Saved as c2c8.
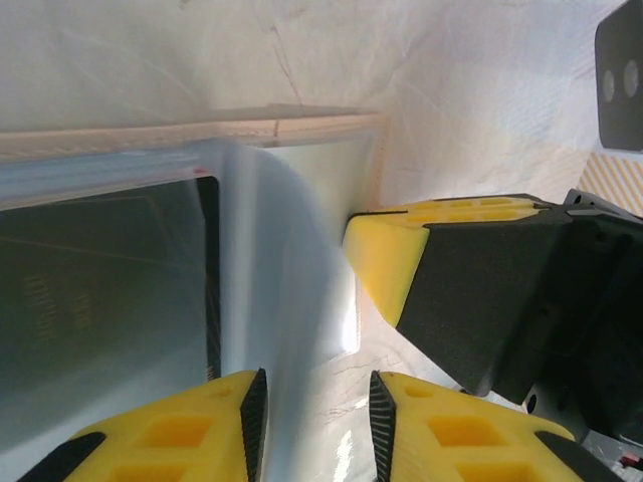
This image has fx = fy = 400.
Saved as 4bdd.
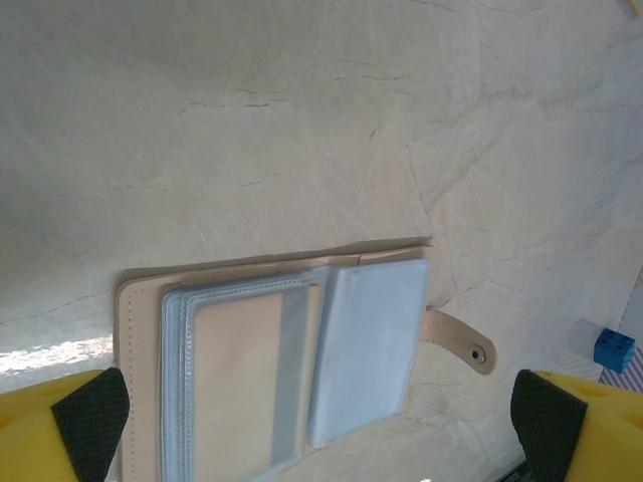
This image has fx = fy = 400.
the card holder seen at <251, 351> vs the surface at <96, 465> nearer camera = surface at <96, 465>
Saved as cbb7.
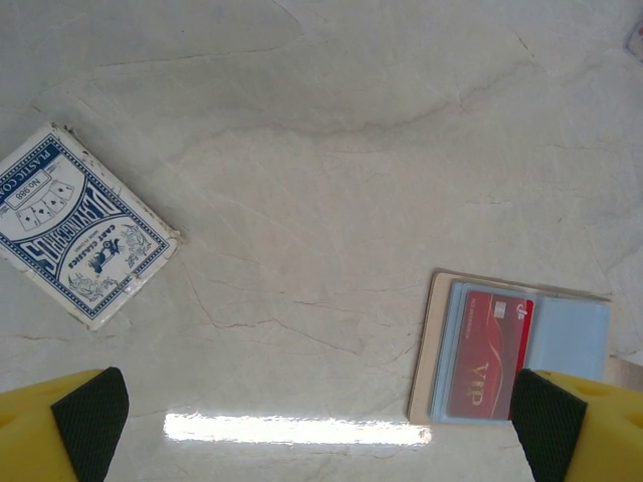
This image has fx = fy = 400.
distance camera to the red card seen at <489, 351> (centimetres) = 26.9
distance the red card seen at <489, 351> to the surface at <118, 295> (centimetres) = 23.7
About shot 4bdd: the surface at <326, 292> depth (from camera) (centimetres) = 17.4
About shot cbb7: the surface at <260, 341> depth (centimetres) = 24.2
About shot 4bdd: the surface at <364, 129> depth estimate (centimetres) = 16.7
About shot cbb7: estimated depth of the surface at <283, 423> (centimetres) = 24.7
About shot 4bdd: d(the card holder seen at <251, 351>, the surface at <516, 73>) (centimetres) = 20.8
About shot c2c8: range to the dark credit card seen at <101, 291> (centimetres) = 9.3
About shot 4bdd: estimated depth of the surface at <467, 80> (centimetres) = 19.8
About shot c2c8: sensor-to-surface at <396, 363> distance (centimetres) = 26.4
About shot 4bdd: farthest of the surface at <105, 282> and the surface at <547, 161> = surface at <547, 161>
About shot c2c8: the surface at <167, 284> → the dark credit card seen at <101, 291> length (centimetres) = 1.7
